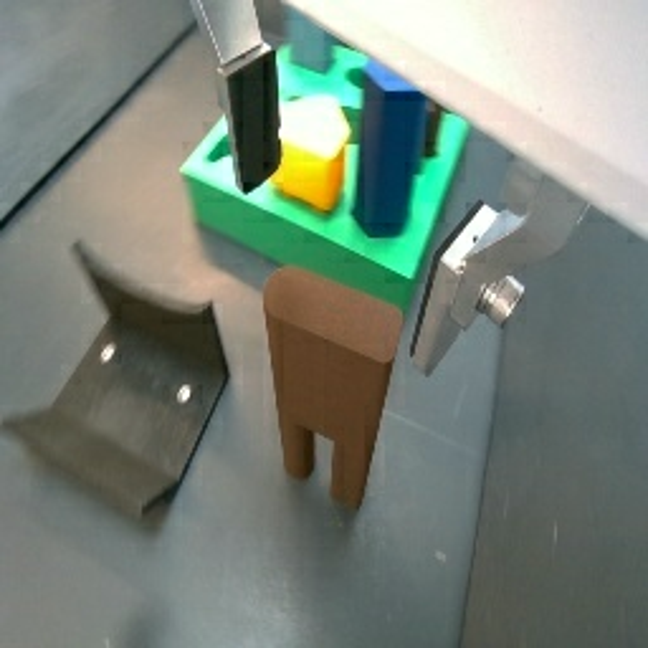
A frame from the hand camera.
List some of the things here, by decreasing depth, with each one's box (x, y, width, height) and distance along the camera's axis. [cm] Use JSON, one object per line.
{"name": "blue block", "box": [284, 8, 50, 65], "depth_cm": 43.5}
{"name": "green block holder", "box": [180, 46, 288, 265], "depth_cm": 36.1}
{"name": "yellow block", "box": [271, 96, 81, 117], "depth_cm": 31.3}
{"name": "black metal bracket", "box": [5, 243, 223, 273], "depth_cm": 31.0}
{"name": "blue block", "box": [352, 61, 76, 177], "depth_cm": 26.4}
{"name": "brown two-pronged block", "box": [263, 266, 139, 243], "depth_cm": 16.8}

